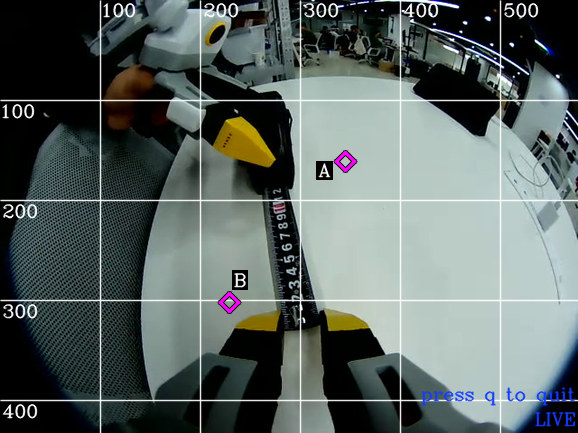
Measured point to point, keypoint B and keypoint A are 18.4 cm apart.
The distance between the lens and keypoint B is 13.2 cm.
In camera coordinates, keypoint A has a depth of 20.7 cm.
